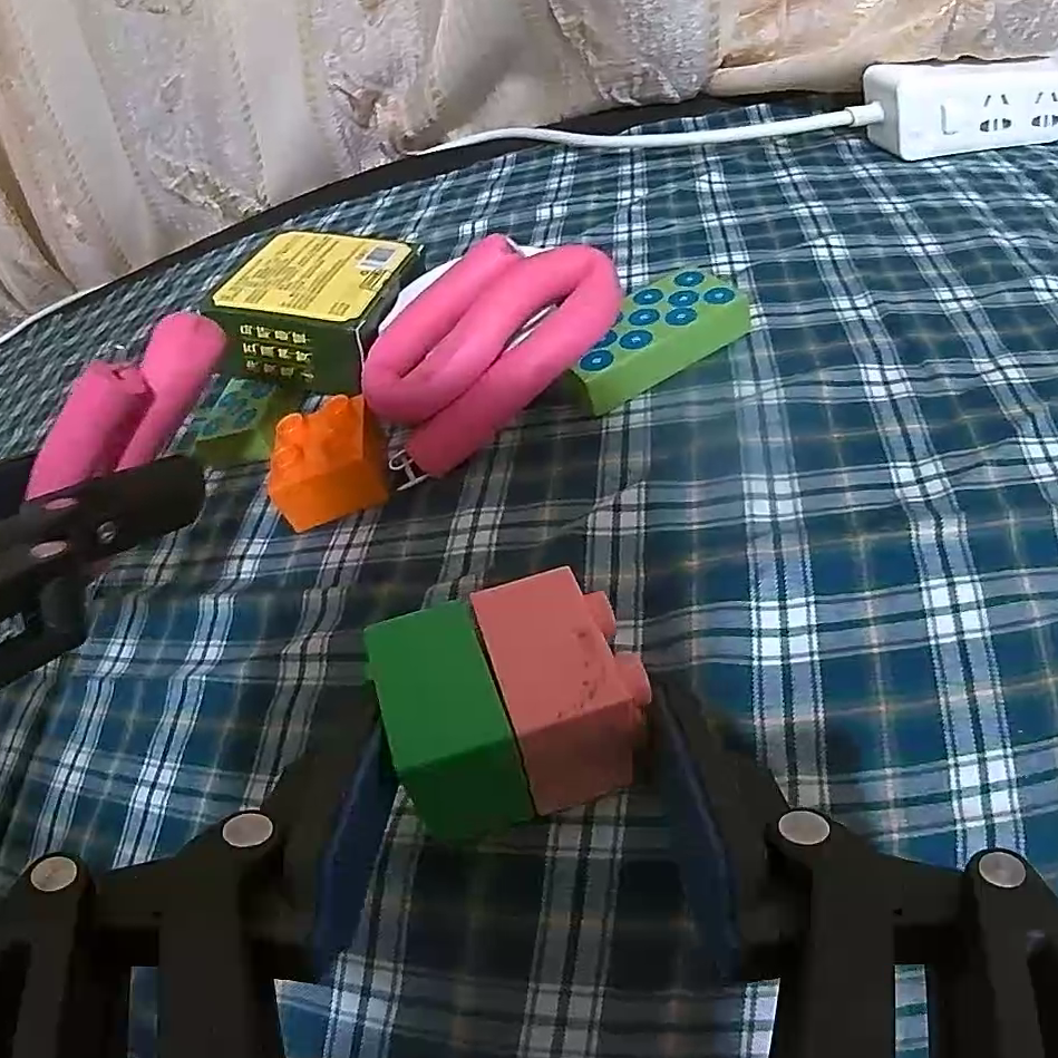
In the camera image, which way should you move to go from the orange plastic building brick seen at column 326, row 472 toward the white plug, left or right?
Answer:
right
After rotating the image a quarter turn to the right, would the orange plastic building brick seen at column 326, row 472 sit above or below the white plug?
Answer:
above
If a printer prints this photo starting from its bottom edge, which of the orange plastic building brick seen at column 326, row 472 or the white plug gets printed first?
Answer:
the orange plastic building brick
